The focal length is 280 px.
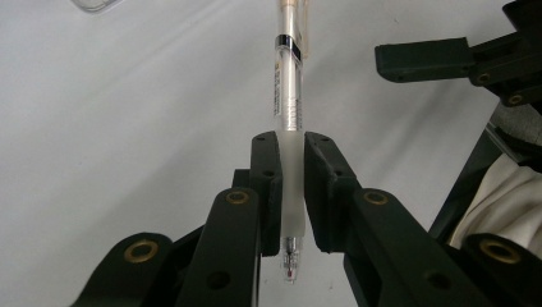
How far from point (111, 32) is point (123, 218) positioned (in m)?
0.113

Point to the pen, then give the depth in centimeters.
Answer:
(285, 82), 9.9 centimeters

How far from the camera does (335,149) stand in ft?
0.312

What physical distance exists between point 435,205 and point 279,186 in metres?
0.176

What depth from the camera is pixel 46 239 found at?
0.448 ft

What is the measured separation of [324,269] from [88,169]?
0.147 meters

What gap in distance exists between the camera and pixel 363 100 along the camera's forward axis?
0.211 meters

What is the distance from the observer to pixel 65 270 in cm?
13.6

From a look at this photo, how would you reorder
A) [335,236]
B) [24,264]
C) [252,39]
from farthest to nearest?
[252,39] > [24,264] > [335,236]

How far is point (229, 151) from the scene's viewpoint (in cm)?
17.3

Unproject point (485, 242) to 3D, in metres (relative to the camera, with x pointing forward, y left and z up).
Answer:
(0.061, -0.048, -0.020)

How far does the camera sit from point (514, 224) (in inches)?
9.33

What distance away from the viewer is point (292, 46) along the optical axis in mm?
100

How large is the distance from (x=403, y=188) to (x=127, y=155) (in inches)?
7.31

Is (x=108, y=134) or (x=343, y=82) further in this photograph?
(x=343, y=82)

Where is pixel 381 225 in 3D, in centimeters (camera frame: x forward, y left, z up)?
(6.4, -2.5, -1.7)

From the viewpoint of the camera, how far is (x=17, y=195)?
13.8cm

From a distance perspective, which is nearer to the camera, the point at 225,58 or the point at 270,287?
the point at 270,287
